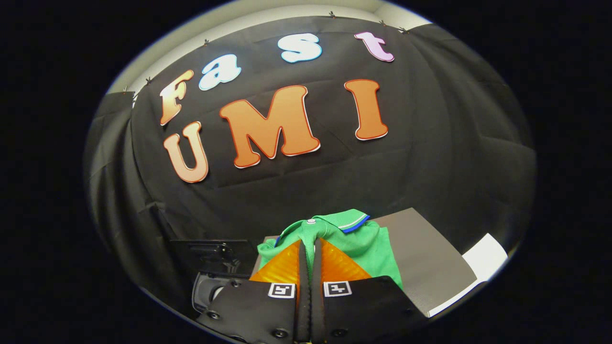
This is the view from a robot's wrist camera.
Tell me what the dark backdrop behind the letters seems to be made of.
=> It seems to be made of black fabric.
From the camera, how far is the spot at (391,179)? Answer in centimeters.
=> 66.0 centimetres
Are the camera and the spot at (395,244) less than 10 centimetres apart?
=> no
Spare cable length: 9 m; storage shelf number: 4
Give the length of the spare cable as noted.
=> The spare cable is 9 m long.
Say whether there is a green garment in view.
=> Yes, there is a green garment in front of the gripper.
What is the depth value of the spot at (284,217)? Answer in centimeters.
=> 71.5 centimetres
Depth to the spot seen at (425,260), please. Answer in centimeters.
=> 18.3 centimetres
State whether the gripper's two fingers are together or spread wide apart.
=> Close together
